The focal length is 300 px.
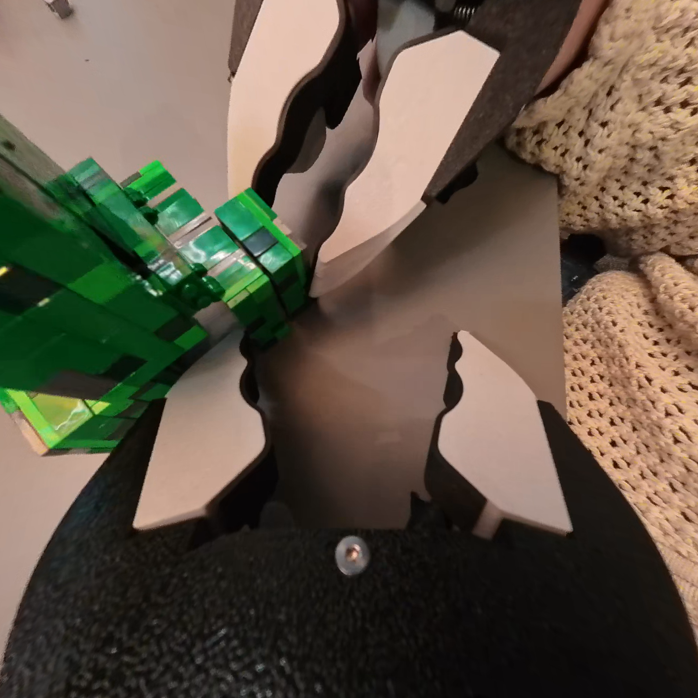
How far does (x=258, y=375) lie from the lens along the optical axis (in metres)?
0.139

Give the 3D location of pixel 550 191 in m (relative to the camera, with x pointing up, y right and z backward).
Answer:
(0.089, 0.114, -0.167)

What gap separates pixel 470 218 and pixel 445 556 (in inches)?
6.43

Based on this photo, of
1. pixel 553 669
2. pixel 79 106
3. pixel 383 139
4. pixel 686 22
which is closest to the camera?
pixel 553 669

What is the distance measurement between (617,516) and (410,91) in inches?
4.74

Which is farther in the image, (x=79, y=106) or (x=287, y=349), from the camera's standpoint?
(x=79, y=106)

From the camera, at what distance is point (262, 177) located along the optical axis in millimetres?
112

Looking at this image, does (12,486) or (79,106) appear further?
(79,106)

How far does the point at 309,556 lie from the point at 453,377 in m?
0.069

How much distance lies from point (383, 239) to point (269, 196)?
2.07 inches

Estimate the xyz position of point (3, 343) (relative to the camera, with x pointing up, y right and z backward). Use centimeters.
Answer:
(0.1, -5.9, -5.1)

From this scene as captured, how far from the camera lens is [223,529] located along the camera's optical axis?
0.064 meters

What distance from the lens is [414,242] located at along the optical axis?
0.517 ft

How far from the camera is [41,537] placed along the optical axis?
0.392 feet

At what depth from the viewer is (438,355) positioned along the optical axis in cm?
14.2

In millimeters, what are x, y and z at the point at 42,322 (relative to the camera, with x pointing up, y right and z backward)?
(5, -54, -53)

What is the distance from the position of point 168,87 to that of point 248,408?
0.718 feet

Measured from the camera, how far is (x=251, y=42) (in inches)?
3.83

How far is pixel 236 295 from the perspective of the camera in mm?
96

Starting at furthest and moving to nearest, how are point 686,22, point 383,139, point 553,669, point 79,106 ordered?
1. point 79,106
2. point 686,22
3. point 383,139
4. point 553,669

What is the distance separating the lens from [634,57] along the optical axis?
0.125m

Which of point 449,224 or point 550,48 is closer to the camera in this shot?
point 550,48

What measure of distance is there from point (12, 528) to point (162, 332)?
0.410 ft
